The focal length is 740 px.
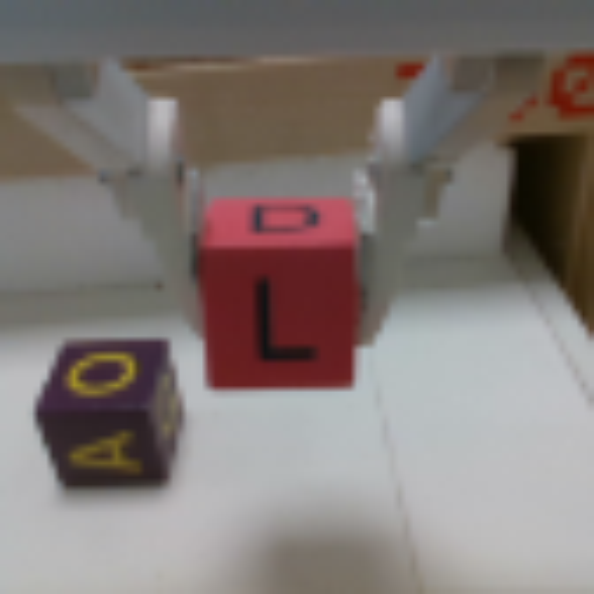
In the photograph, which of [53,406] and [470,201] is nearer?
[53,406]

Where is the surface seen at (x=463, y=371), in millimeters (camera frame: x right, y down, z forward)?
(60, 27, 278)

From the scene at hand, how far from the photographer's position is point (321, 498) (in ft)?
0.77

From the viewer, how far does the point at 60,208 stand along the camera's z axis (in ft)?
1.04

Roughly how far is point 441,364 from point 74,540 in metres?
0.14

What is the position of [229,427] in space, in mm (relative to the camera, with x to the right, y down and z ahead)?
(-26, 46, 261)

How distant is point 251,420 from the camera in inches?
10.38

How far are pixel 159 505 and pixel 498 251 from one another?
191 millimetres

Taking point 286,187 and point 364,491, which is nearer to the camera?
point 364,491

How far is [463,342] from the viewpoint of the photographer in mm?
291

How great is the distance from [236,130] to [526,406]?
144 millimetres

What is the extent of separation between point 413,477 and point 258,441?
54mm

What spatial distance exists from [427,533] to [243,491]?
0.06 meters

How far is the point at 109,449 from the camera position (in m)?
0.23

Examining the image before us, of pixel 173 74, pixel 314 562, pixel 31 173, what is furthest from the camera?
pixel 31 173

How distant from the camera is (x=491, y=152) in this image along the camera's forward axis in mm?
313

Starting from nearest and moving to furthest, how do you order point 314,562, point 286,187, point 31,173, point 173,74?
1. point 314,562
2. point 173,74
3. point 31,173
4. point 286,187

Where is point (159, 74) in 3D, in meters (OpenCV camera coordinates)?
(-0.050, -0.077, 0.258)

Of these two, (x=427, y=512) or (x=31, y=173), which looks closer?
(x=427, y=512)

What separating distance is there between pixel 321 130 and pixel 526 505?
0.483 feet

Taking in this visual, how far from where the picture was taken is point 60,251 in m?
0.33

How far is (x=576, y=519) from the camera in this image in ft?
0.73

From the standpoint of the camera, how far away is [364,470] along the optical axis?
0.24 metres
